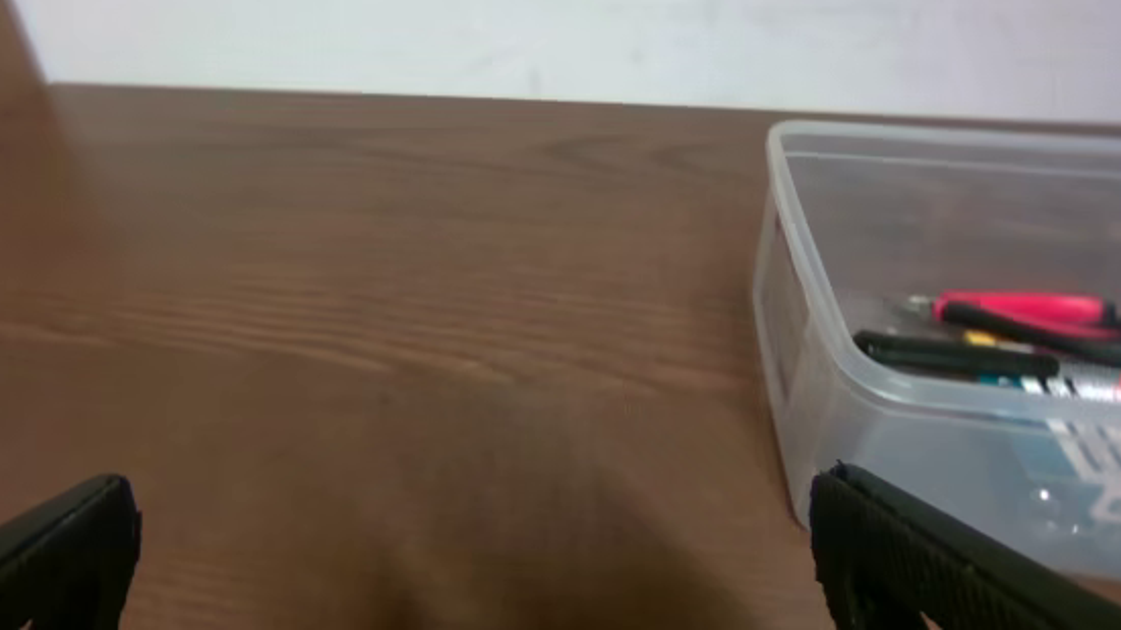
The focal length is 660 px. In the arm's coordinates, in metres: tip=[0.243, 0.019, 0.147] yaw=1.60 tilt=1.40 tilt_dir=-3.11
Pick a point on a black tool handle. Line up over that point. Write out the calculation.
Black tool handle: pixel (965, 313)
Where the gripper would land: below the picture
Gap right in the picture ≈ 0.245 m
Gap up in the picture ≈ 0.207 m
Picture right, in the arm's axes = (cos(yaw), sin(yaw)) = (cos(1.60), sin(1.60)) = (-0.029, 1.000)
Picture up, in the arm's axes = (-sin(yaw), cos(yaw)) = (-1.000, -0.029)
Move = gap right * picture right + gap up * picture up = 0.245 * (-0.029, 1.000) + 0.207 * (-1.000, -0.029) = (-0.214, 0.239) m
New position = tip + move = (0.243, 0.019) + (-0.214, 0.239) = (0.029, 0.258) m
Distance to move = sqrt((-0.214)^2 + 0.239^2) = 0.321 m
Lined up already (within 0.02 m)? 0.321 >= 0.02, so no
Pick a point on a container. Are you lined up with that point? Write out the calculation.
Container: pixel (914, 210)
Where the gripper would land: below the picture
Gap right in the picture ≈ 0.221 m
Gap up in the picture ≈ 0.244 m
Picture right, in the arm's axes = (cos(yaw), sin(yaw)) = (cos(1.60), sin(1.60)) = (-0.029, 1.000)
Picture up, in the arm's axes = (-sin(yaw), cos(yaw)) = (-1.000, -0.029)
Move = gap right * picture right + gap up * picture up = 0.221 * (-0.029, 1.000) + 0.244 * (-1.000, -0.029) = (-0.250, 0.214) m
New position = tip + move = (0.243, 0.019) + (-0.250, 0.214) = (-0.007, 0.233) m
Distance to move = sqrt((-0.250)^2 + 0.214^2) = 0.329 m
Lined up (within 0.02 m)? 0.329 >= 0.02, so no
